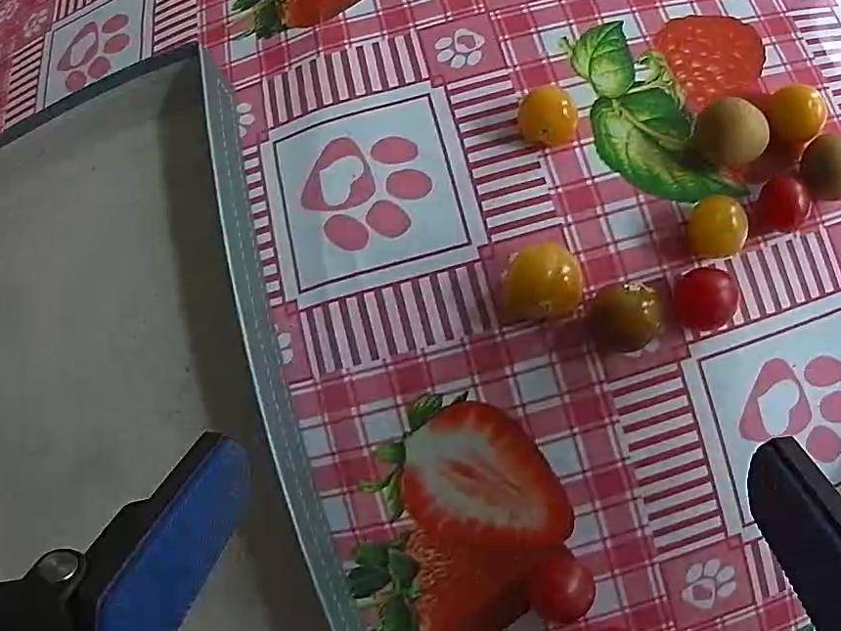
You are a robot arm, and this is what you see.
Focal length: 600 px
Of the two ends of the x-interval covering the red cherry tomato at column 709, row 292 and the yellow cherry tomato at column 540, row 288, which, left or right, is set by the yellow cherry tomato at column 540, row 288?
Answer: Left
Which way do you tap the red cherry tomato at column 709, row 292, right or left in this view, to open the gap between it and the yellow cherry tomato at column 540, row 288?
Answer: Right
